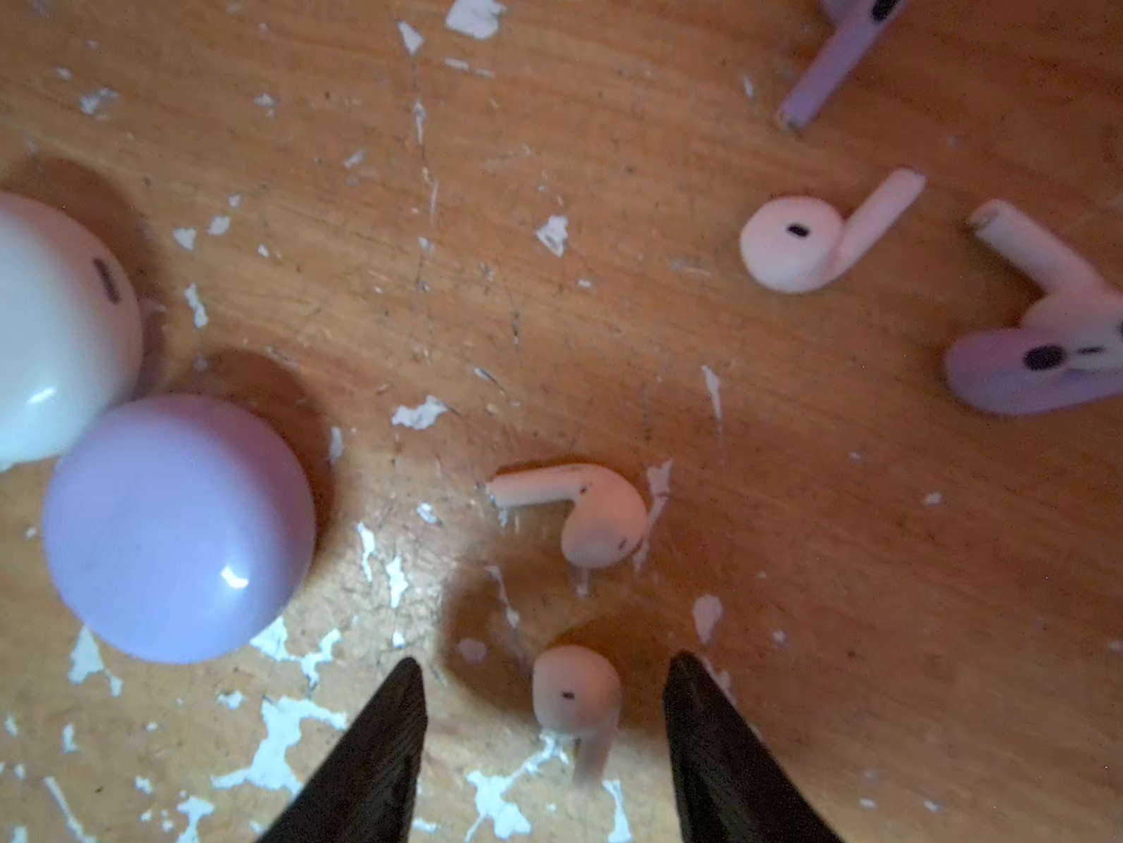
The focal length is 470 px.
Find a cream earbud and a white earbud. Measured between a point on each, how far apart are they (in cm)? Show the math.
Cream earbud: at (575, 679), depth ≈ 9.4 cm
White earbud: at (608, 520), depth ≈ 8.8 cm
Gap in the image plane ≈ 3.1 cm
Depth gap = 9.4 − 8.8 = 0.6 cm
Total distance = √(gap in the image plane² + depth gap²) = √(3.1² + 0.6²) = 3.2 cm
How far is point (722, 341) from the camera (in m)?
0.095
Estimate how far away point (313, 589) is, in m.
0.107
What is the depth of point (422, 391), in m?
0.101
